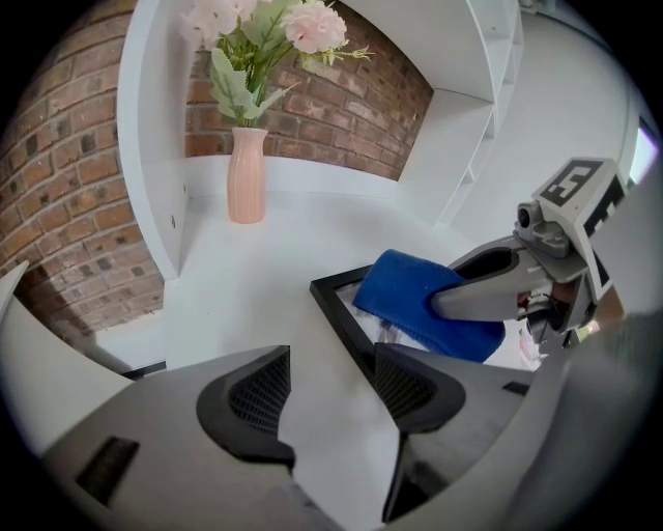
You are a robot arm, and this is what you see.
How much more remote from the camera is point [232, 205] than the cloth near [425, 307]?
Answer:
6.7 centimetres
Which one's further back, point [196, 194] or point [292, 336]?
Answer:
Point [196, 194]
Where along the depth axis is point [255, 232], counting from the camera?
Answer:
20.2 centimetres
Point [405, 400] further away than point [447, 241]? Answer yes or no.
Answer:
No
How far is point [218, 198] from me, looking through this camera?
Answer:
25.2 centimetres
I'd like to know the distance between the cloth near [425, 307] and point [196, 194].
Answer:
41.0 centimetres
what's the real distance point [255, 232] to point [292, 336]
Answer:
15.3 centimetres
